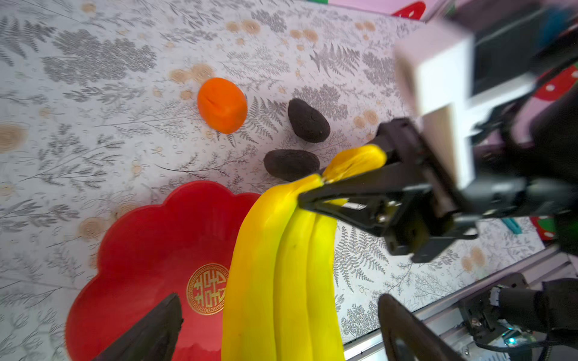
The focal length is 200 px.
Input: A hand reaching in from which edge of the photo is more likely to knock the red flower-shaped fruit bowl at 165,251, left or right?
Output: left
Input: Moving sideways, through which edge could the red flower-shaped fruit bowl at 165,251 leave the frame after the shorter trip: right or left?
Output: left
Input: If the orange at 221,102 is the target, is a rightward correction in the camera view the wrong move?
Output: yes
